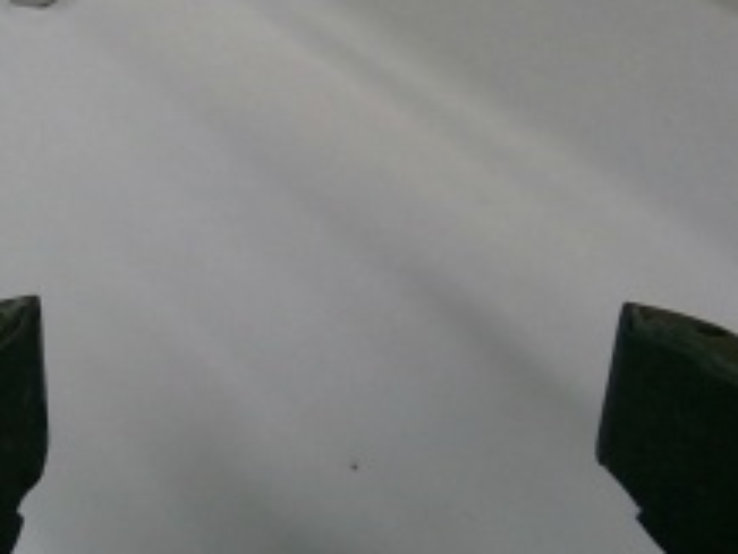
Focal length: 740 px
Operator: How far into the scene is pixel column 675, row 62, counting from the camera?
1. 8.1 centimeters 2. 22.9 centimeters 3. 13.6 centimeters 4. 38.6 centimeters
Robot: 2
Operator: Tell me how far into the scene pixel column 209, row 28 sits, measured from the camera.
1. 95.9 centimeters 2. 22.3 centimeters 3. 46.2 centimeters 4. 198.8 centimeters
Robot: 2
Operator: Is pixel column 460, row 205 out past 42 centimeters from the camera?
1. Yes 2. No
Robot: 2
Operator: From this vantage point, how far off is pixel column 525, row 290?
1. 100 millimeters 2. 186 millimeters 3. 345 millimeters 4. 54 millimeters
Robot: 2
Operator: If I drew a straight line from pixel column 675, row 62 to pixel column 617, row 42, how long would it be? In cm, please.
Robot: 1.7 centimeters
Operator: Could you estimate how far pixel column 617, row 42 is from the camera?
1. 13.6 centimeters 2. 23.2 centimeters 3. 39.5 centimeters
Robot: 2
